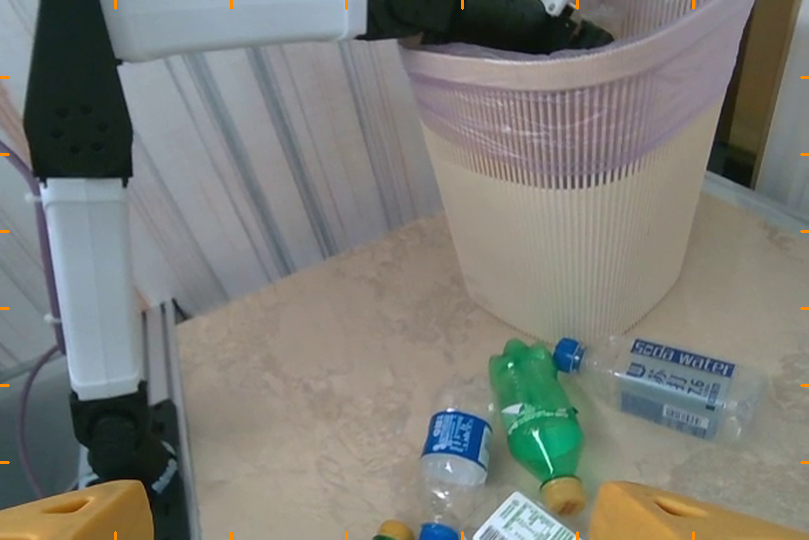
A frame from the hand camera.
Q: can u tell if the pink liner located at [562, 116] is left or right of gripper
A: right
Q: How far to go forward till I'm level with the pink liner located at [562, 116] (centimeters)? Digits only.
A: 32.8
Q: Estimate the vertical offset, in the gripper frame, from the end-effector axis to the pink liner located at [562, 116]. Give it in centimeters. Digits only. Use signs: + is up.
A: 2.5
